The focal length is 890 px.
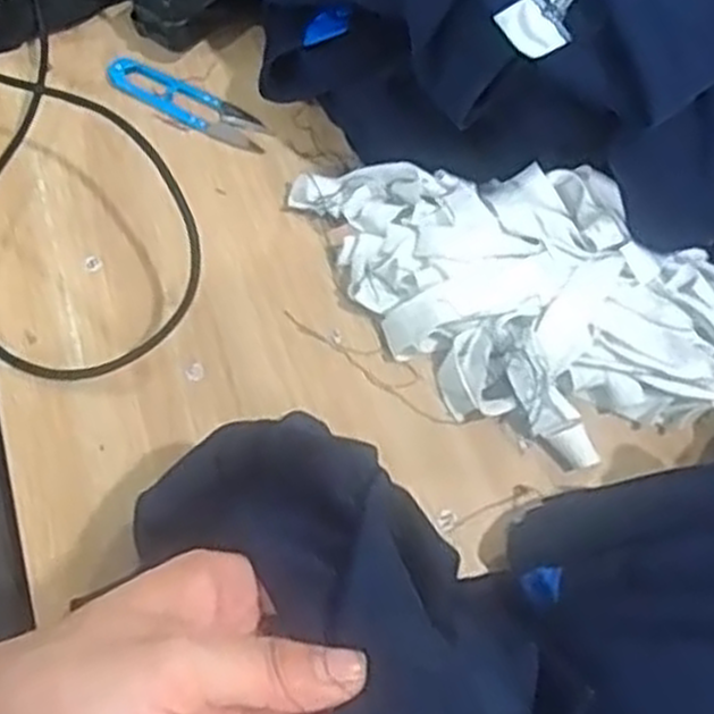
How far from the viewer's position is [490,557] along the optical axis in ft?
1.723

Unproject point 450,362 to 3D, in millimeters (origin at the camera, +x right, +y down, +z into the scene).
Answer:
(52, -1, 548)

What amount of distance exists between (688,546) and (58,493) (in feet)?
1.012

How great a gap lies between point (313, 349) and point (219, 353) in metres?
0.056

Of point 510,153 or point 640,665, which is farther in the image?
point 510,153

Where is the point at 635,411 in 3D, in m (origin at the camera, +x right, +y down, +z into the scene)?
(0.156, 0.025, 0.562)

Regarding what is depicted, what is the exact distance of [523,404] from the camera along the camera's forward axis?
53.7cm

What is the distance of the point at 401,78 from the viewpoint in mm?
515

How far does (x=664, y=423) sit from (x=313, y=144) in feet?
0.892

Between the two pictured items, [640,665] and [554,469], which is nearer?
[640,665]

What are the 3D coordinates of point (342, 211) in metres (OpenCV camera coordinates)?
(-0.010, -0.094, 0.566)

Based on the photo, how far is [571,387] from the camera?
551mm

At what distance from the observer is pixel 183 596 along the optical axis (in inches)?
11.43

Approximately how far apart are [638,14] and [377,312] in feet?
0.735

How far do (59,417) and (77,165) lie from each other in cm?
17.2

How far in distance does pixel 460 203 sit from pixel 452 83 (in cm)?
8.9

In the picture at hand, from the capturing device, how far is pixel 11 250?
519 mm

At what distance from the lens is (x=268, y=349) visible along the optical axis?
537 millimetres

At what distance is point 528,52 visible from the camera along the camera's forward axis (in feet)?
1.433

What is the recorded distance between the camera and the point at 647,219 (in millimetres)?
546
